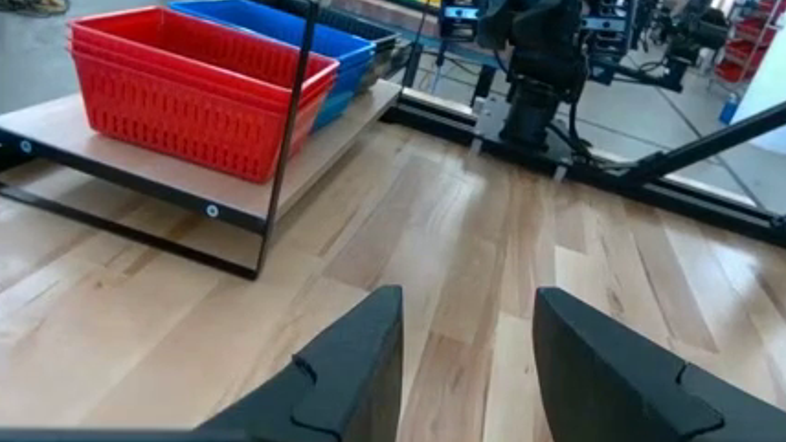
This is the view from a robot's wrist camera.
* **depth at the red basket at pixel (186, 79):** 14.7 in.
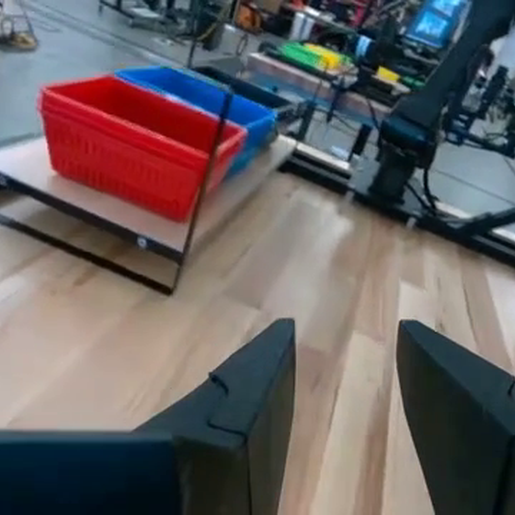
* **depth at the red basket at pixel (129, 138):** 14.8 in.
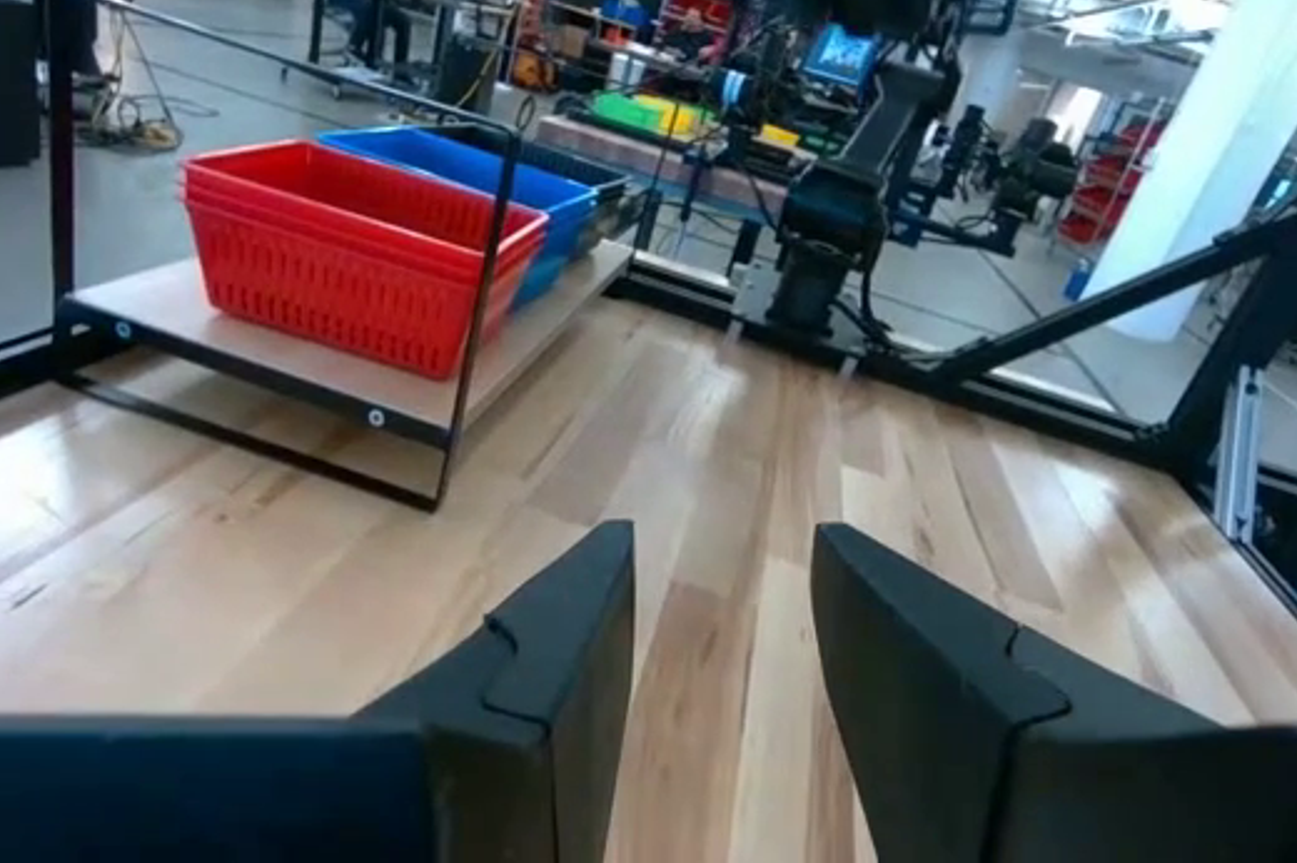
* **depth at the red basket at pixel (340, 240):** 14.7 in.
